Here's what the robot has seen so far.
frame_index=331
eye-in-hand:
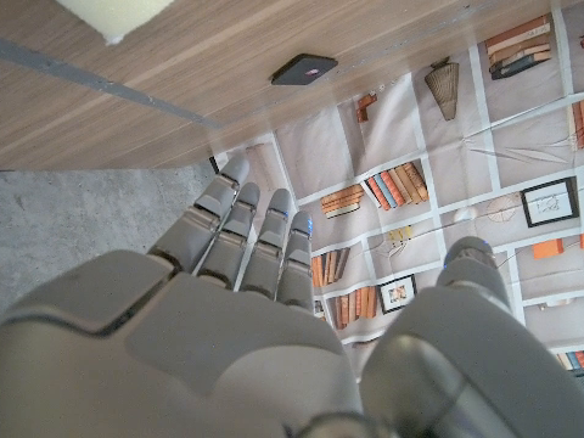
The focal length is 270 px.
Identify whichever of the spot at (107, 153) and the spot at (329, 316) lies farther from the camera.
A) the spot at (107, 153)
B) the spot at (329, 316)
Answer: B
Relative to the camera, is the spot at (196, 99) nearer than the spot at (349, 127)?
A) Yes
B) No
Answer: A
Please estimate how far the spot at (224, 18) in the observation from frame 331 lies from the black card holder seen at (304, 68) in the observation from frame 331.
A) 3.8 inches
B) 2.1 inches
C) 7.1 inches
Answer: C
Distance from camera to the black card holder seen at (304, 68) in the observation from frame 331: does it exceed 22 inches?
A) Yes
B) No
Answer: B
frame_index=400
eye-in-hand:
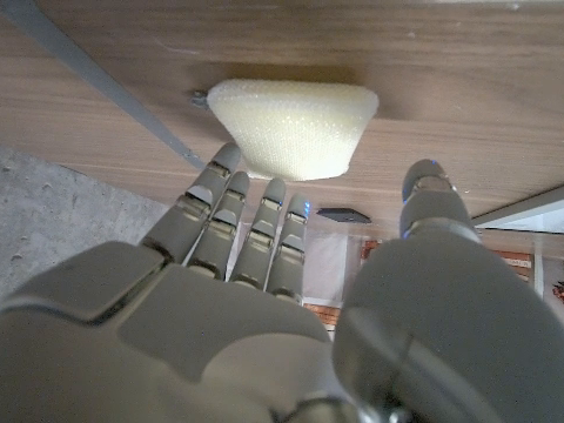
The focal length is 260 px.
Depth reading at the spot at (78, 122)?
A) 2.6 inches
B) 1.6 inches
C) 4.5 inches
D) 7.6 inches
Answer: D
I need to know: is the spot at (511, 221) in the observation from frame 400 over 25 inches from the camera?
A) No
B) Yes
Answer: A
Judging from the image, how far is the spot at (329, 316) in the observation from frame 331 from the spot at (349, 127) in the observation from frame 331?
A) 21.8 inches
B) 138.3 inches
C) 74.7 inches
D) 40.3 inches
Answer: A
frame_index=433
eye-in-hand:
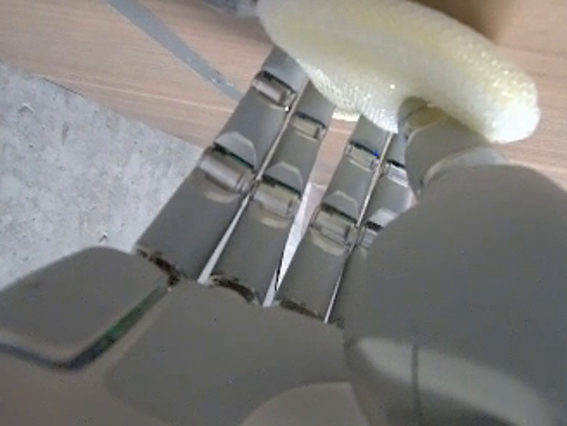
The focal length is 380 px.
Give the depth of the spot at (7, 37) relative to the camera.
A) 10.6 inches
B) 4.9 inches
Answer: A
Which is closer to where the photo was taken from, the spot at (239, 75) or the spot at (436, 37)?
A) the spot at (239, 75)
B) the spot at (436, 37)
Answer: B
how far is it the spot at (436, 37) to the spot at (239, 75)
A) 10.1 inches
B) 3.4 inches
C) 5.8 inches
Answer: C
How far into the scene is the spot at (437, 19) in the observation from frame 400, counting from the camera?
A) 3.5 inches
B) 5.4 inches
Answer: A
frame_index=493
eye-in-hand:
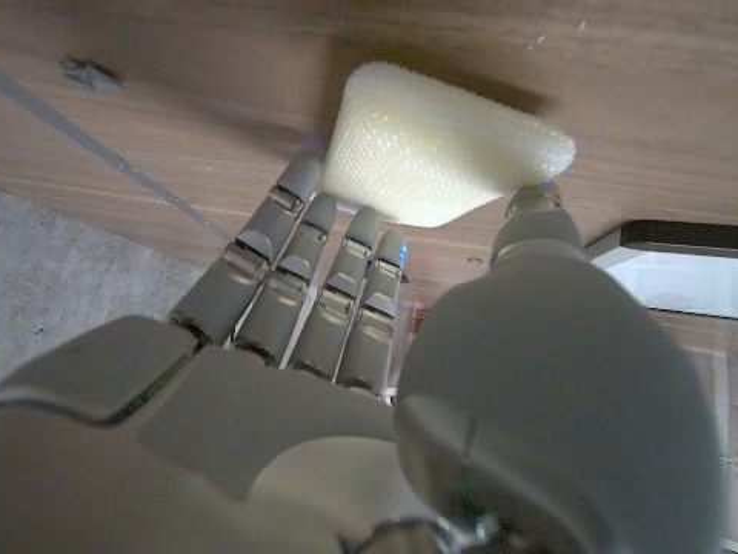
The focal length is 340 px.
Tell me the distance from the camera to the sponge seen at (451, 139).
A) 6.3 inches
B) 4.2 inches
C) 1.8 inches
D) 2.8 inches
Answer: B
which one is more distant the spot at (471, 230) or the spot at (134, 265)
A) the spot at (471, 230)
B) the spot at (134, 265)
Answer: B
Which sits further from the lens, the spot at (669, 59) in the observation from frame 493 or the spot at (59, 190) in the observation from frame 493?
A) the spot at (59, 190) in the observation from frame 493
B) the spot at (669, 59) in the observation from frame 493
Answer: A
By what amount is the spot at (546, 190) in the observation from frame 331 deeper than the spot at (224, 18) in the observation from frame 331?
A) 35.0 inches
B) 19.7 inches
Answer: B
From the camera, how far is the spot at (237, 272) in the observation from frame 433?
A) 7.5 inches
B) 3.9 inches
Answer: B
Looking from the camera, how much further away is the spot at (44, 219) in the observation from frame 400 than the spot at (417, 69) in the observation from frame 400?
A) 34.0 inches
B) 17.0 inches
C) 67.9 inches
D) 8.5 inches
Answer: D
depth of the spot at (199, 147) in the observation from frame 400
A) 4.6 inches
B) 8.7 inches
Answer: B
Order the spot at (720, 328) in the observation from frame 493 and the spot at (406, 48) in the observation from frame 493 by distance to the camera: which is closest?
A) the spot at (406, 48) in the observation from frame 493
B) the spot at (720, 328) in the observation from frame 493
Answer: A
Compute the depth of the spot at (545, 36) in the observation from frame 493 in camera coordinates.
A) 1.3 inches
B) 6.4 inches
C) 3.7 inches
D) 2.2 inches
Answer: C
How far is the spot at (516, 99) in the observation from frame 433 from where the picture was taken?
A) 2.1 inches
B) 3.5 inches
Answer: B
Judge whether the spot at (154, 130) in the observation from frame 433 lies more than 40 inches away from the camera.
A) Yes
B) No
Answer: B
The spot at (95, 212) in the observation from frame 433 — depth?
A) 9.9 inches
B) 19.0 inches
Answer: B
